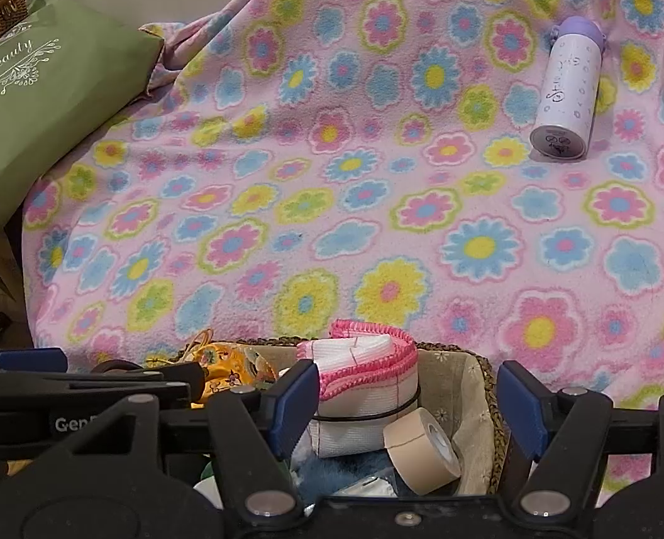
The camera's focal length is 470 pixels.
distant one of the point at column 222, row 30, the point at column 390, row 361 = point at column 222, row 30
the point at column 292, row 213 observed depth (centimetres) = 48.0
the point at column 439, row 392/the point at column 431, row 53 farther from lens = point at column 431, row 53
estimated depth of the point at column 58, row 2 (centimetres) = 62.7
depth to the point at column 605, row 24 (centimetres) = 44.5
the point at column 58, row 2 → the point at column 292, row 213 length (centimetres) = 62.7
